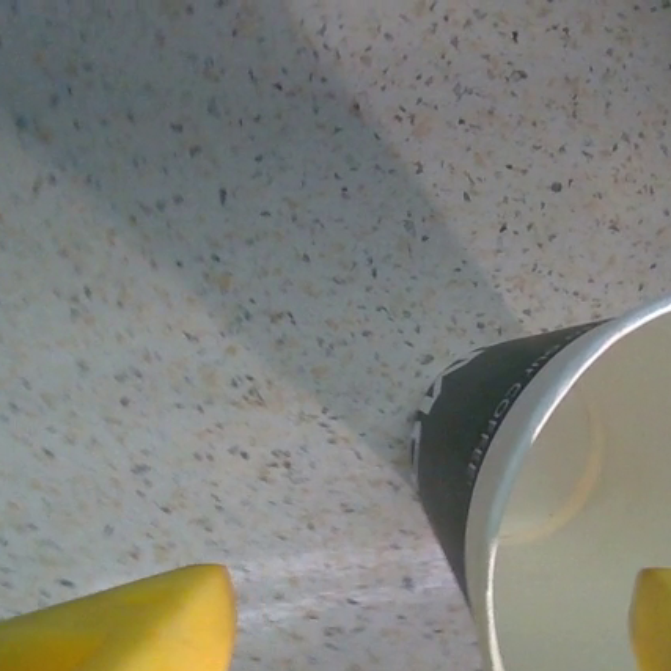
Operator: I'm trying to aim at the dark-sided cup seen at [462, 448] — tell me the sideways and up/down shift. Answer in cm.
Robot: 1 cm to the right, 1 cm up
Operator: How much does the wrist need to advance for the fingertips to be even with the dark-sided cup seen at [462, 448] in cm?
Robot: 3 cm
